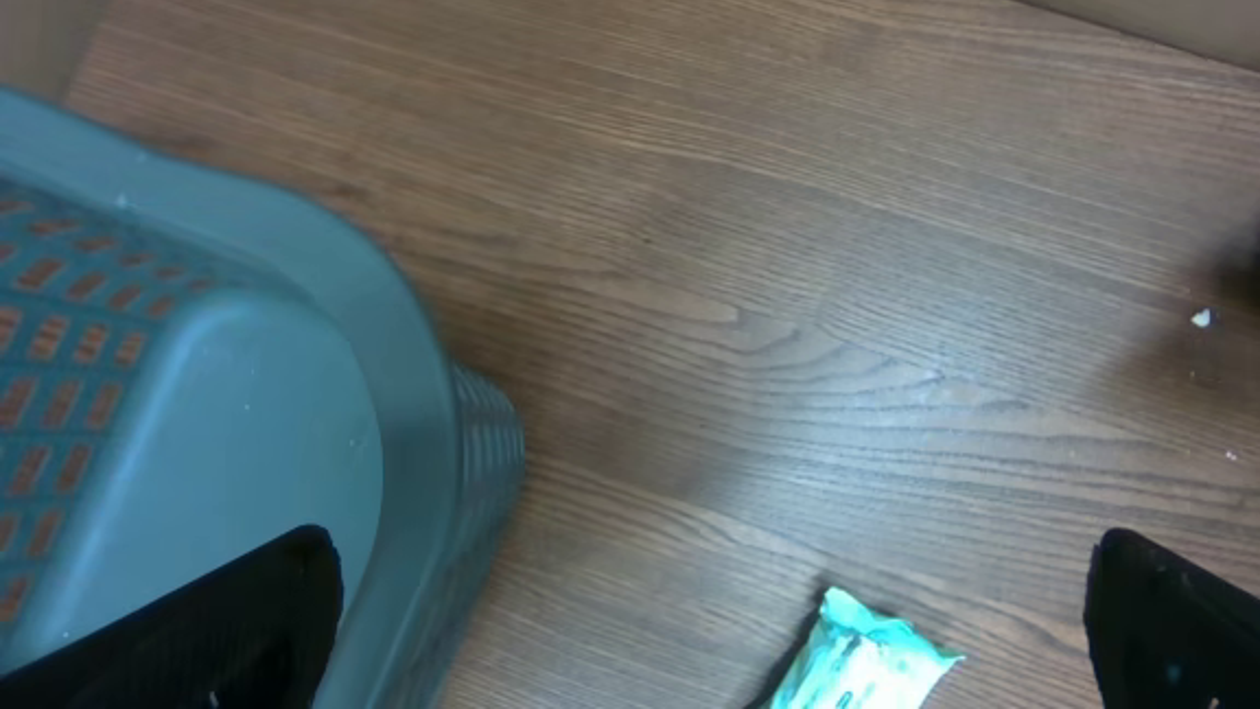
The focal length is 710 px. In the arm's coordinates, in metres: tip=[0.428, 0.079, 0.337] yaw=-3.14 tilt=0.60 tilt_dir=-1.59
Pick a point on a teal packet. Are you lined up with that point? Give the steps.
Teal packet: at (867, 666)
Spot straight below the gripper: (692, 455)
Error right in the image: about 0.097 m
Error up in the image: about -0.111 m
Image right, in the arm's axes = (cos(yaw), sin(yaw)) = (cos(-3.14), sin(-3.14)) = (-1.000, -0.002)
Image up, in the arm's axes = (-sin(yaw), cos(yaw)) = (0.002, -1.000)
Move = error right * image right + error up * image up = 0.097 * (-1.000, -0.002) + (-0.111) * (0.002, -1.000) = (-0.097, 0.111) m
Goal = tip + move = (0.428, 0.079) + (-0.097, 0.111) = (0.331, 0.190) m
Length of the move = sqrt((-0.097)^2 + 0.111^2) = 0.147 m
Lined up (within 0.02 m)? 0.147 >= 0.02, so no
